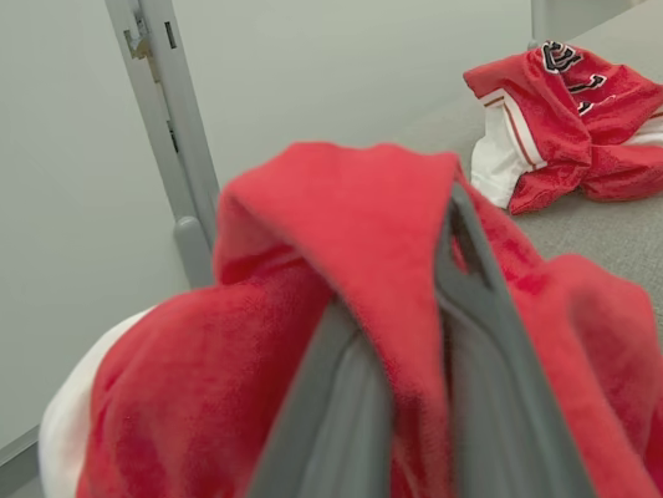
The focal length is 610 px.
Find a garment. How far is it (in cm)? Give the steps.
Pixel: (586, 125)
Edges: (567, 44), (586, 194)
Apparent span = √((586 − 567)² + (194 − 44)²) = 151 px
Actual span ≈ 13.0 cm
Depth = focal length × actual span ÷ apparent span = 610 × 13.0 ÷ 151 = 52.5 cm
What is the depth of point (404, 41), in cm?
112.2
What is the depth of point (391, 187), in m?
0.095
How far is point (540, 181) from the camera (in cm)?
50.9
